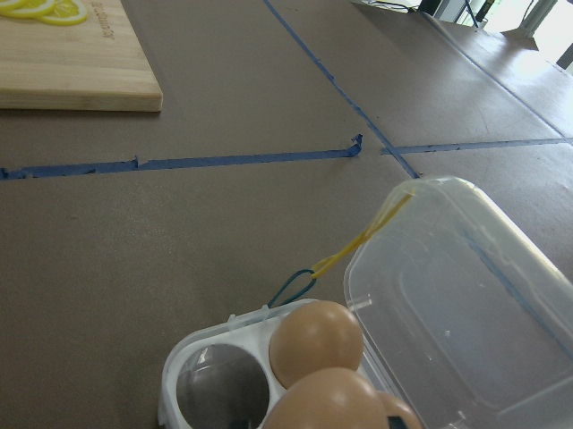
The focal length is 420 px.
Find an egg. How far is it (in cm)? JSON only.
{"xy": [319, 337], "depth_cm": 18.9}
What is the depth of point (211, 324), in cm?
23.7
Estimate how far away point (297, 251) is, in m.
0.299
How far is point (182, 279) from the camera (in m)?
0.251
